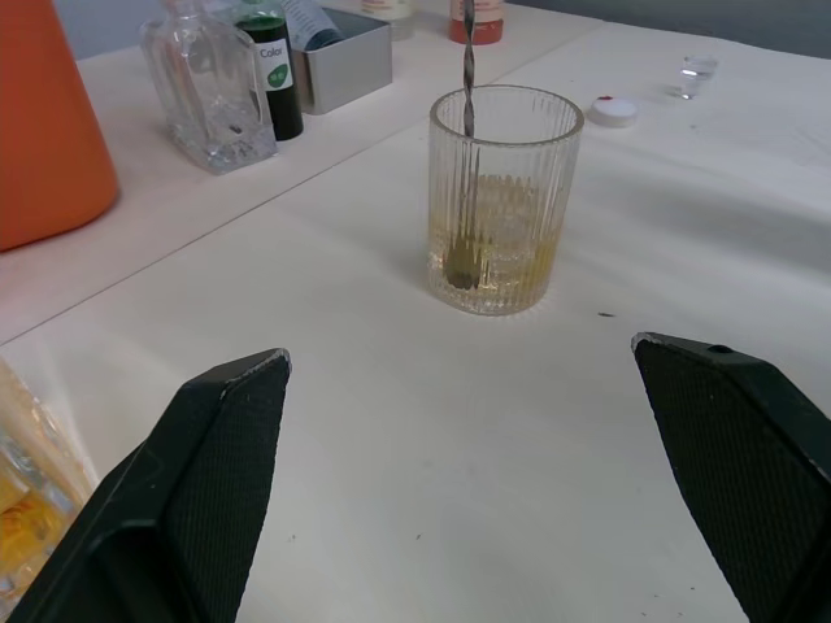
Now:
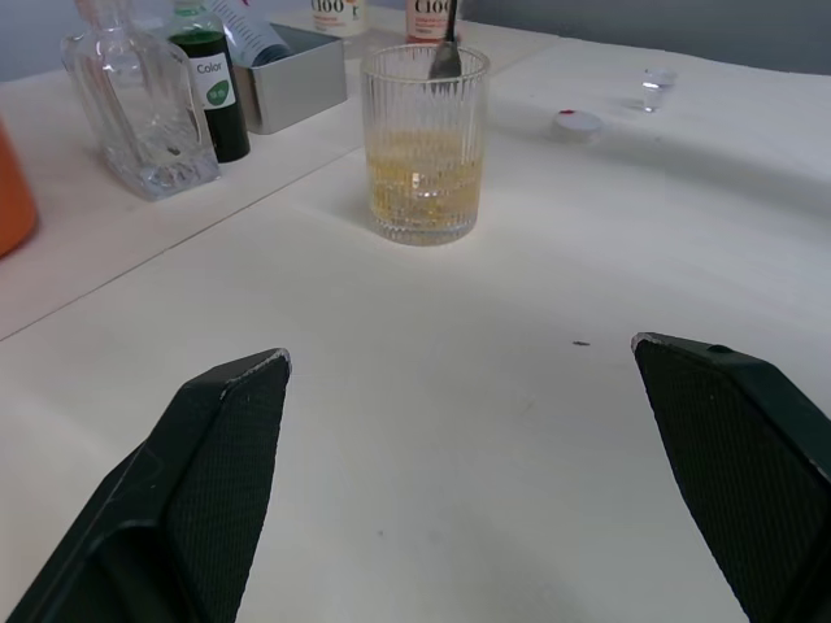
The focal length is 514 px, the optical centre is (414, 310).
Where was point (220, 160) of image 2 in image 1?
[277, 138]
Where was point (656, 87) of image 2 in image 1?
[694, 75]
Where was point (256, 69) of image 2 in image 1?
[311, 53]
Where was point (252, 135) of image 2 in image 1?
[306, 115]
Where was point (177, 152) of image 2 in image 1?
[238, 130]
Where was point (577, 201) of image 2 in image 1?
[610, 185]
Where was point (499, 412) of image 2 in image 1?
[529, 370]
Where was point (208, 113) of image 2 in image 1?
[269, 94]
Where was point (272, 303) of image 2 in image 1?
[327, 269]
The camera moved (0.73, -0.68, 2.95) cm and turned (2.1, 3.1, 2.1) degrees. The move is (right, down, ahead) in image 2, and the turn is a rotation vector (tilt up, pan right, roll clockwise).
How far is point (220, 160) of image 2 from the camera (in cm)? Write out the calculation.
In image 1: (277, 138)
Lens distortion: small
Without the rotation = (277, 138) rotated by (-2.1, -3.1, -2.1) degrees = (243, 162)
Shift in x = 243 − 220 = 23 px
Pixels from centre = 243 − 414 = -171 px
Depth = (focal length × move right − pixels from centre × move ahead) / shift = (514 × 0.73 − (-171) × 2.95) / 23 = (375.22 − (-504.45)) / 23 = 879.67 / 23 = 38.2 cm
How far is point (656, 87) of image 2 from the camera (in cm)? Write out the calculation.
In image 1: (694, 75)
Lens distortion: small
Without the rotation = (694, 75) rotated by (-2.1, -3.1, -2.1) degrees = (647, 94)
Shift in x = 647 − 656 = -9 px, too small to triangulate
Depth by eye ≈ 45.3 cm
